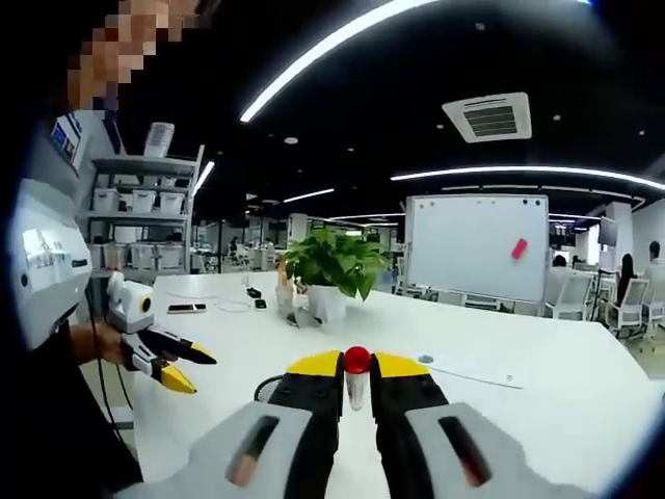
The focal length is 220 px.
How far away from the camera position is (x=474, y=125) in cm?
198.5

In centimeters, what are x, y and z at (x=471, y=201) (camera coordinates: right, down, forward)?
(75.5, -32.1, 117.2)

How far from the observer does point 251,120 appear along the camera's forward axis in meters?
2.392

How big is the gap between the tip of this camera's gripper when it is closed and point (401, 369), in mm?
45

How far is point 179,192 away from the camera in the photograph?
186.9 centimetres

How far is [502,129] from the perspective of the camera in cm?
186.6

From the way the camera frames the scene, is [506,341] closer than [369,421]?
No

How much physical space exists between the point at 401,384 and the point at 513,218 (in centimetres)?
132.2

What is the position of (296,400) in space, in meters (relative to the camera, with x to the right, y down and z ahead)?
(-0.018, 0.051, 0.062)

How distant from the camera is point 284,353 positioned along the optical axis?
493 millimetres

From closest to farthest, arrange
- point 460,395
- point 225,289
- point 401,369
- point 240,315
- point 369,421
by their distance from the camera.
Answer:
1. point 401,369
2. point 369,421
3. point 460,395
4. point 240,315
5. point 225,289

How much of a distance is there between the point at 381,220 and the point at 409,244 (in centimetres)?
360.3

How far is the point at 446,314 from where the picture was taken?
2.812 ft

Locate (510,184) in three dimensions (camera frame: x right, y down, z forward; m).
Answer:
(3.398, -1.441, 3.504)

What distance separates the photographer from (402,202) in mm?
4779

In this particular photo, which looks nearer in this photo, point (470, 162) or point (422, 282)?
point (422, 282)

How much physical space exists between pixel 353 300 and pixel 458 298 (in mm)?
1866

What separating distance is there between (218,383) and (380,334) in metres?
0.496

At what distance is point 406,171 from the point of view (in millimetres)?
4227

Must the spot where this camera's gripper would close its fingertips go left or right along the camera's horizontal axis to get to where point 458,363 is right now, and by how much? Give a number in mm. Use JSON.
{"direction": "right", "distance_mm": 260}

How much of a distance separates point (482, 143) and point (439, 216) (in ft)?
7.967

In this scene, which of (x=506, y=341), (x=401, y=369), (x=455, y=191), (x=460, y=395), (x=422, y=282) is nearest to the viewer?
(x=401, y=369)

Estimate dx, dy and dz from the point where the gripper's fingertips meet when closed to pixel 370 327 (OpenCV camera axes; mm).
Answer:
(64, 199, 588)

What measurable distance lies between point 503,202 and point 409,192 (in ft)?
12.489

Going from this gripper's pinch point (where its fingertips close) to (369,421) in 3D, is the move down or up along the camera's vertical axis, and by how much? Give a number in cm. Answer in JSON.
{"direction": "down", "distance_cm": 21.2}

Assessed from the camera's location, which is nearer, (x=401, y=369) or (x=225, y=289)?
(x=401, y=369)

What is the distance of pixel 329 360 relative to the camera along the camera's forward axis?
0.312 feet
